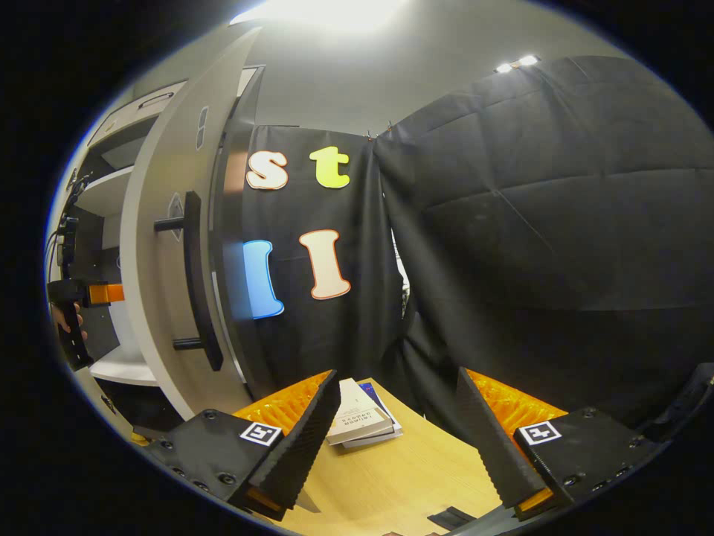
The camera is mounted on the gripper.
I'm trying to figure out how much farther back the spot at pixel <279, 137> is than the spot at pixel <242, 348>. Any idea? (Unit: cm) 61.8 cm.
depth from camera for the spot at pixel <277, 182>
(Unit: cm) 92.5 cm.
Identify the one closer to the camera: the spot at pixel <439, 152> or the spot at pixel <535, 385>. The spot at pixel <535, 385>.
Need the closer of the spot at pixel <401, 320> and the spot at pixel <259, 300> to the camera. The spot at pixel <259, 300>.
